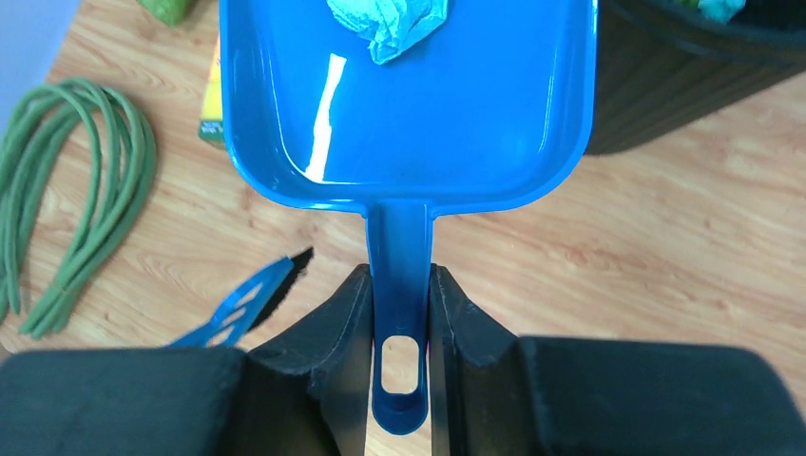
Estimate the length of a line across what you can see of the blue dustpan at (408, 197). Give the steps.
Physical size ≈ 12.9 cm
Edge pixels: (408, 50), (408, 431)
Apparent size = 431 - 50 = 381 px
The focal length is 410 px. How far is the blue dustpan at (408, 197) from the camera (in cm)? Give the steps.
Depth = focal length · physical size / apparent size = 410 · 12.9 / 381 = 13.9 cm
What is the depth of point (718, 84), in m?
0.224
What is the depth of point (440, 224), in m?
0.451
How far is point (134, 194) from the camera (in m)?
0.473
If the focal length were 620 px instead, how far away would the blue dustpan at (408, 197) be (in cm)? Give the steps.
Depth = focal length · physical size / apparent size = 620 · 12.9 / 381 = 21.0 cm
